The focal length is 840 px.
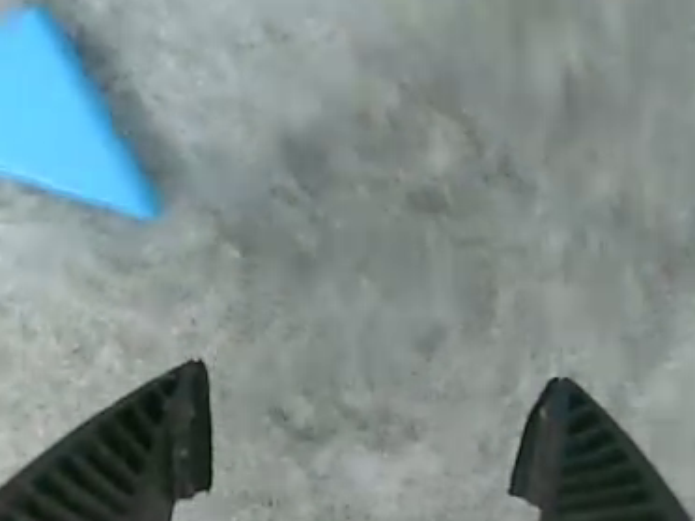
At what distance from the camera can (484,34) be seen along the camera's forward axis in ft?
0.437

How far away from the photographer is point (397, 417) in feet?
0.486

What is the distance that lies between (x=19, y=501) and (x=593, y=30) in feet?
0.350

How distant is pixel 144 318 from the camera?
0.139 meters

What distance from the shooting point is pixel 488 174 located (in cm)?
13.9

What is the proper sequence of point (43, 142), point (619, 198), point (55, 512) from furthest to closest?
point (619, 198), point (43, 142), point (55, 512)

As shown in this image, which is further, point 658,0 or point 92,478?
point 658,0

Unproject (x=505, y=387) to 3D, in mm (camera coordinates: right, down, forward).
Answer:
(27, 22, 149)

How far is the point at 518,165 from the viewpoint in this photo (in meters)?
0.139

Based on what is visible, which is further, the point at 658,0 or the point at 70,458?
the point at 658,0

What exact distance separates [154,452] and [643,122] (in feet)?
0.302

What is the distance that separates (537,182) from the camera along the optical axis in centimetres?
14.0

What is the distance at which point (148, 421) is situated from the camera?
11.1 cm

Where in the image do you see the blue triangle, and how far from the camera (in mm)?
(12, 118), 121 mm

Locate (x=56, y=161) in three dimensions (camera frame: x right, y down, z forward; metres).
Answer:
(-0.043, -0.015, 0.123)

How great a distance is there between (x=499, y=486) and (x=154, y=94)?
0.091m

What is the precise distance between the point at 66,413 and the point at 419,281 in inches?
2.54

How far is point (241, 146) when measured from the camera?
0.133 m
